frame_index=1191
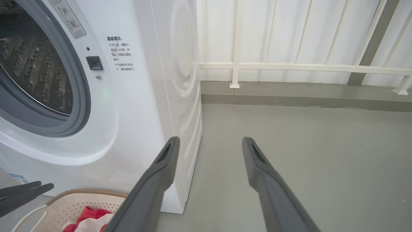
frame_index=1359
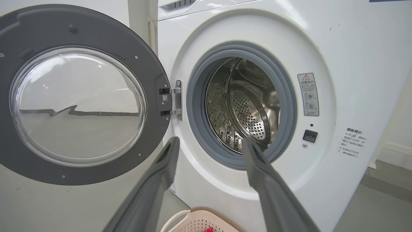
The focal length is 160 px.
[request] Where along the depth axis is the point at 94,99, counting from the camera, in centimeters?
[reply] Approximately 37.8 cm
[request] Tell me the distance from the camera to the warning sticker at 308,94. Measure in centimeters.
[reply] Approximately 28.6 cm
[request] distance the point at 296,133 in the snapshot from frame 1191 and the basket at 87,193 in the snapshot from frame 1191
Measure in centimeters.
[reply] Approximately 84.5 cm
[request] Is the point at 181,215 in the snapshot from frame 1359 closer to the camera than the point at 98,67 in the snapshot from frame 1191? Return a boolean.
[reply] False
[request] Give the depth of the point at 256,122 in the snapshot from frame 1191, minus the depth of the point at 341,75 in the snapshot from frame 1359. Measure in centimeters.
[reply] 61.5 cm
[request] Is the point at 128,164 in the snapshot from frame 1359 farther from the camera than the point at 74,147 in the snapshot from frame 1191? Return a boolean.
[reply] True
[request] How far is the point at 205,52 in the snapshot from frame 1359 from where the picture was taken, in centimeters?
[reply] Approximately 42.0 cm
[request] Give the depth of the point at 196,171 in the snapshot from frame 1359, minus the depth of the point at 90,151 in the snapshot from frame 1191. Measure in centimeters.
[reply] 17.3 cm
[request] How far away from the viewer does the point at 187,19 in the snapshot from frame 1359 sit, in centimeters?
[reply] Approximately 41.5 cm
